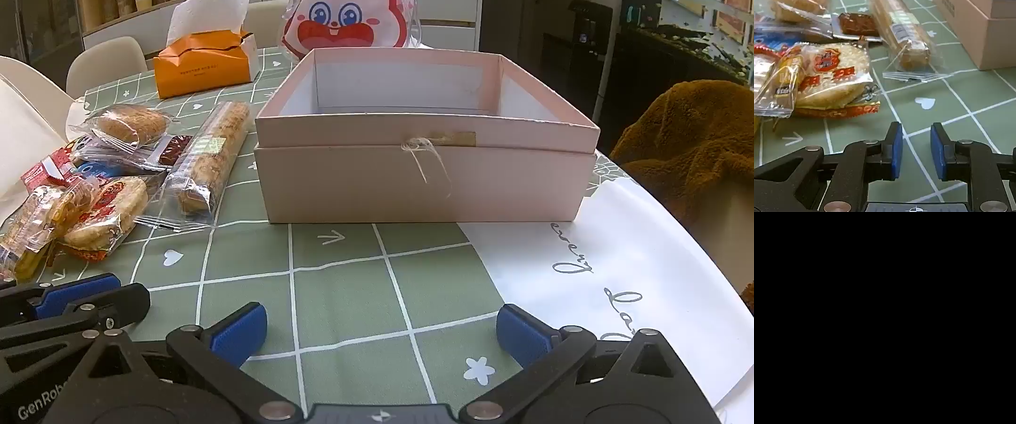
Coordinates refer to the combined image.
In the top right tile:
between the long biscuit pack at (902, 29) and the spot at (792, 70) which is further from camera the long biscuit pack at (902, 29)
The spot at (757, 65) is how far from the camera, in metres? 0.184 m
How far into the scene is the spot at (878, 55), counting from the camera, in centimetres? 25.2 cm
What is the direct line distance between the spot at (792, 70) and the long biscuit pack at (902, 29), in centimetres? 10.0 cm
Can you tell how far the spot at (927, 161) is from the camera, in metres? 0.159 m
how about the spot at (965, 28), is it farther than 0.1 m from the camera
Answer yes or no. yes
